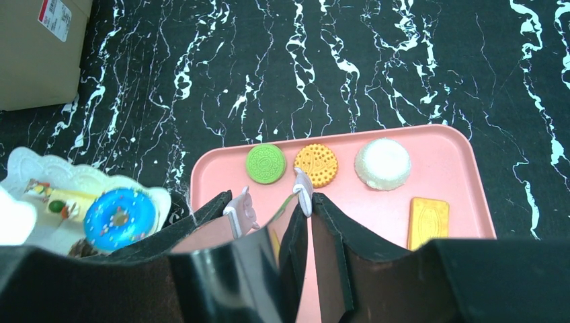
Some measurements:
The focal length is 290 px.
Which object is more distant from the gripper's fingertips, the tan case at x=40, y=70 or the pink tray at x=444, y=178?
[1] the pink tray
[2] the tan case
2

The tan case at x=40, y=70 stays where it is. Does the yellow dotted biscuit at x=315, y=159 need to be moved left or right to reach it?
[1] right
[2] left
2

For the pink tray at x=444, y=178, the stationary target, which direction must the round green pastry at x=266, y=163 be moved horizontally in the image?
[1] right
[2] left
1

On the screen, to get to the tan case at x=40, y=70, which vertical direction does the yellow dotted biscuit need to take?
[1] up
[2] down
1

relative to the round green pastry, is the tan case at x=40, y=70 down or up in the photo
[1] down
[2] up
2

